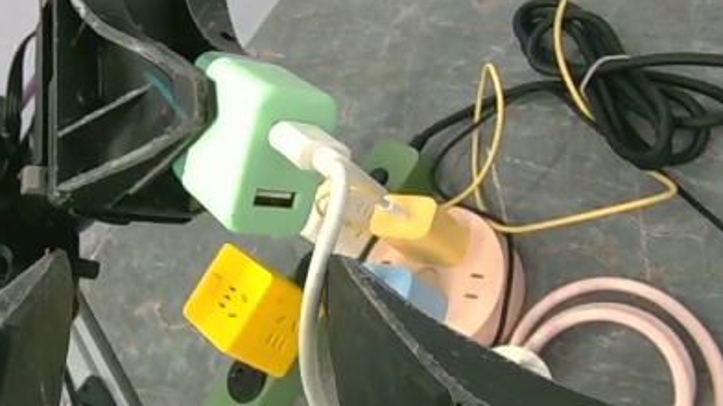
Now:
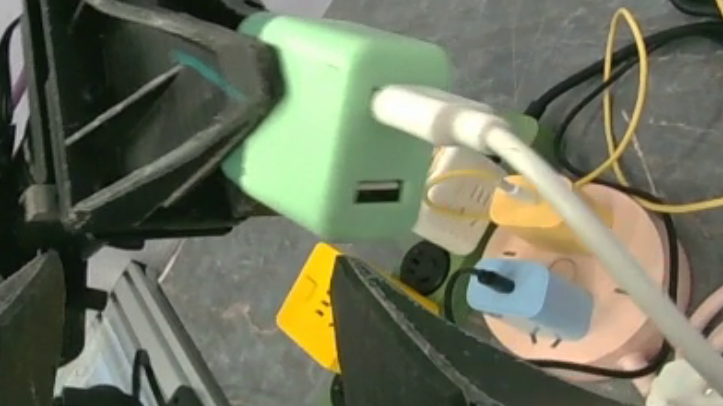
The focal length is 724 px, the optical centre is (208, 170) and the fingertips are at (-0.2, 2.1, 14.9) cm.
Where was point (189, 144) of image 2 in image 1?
[146, 147]
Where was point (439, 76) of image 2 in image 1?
[324, 116]
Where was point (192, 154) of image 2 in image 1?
[148, 154]
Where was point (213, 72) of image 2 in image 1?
[169, 94]
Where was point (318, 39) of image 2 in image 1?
[242, 78]
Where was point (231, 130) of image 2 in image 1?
[176, 140]
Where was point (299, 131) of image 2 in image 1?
[222, 147]
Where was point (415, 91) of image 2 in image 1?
[298, 128]
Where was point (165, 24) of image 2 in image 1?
[141, 51]
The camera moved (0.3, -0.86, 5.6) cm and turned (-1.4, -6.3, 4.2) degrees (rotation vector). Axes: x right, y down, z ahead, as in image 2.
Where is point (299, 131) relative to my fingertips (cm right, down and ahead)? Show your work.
Match in image 1: (222, 147)
Lens distortion: small
Corrected for the turn = (222, 147) rotated by (1.4, 6.3, -4.2) degrees = (300, 125)
Disparity in y = 125 - 131 = -6 px, too small to triangulate
Estimated depth ~ 14.3 cm
Right of the camera = (x - centre x) * depth / focal length = (299 - 208) * 14.3 / 724 = 1.8 cm
Down from the camera = (y - centre y) * depth / focal length = (131 - 170) * 14.3 / 724 = -0.8 cm
Offset = (right, down, depth) - fingertips = (1.8, -0.8, 14.3) - (-0.2, 2.1, 14.9) = (2.0, -2.9, -0.6) cm
Between the fingers? no
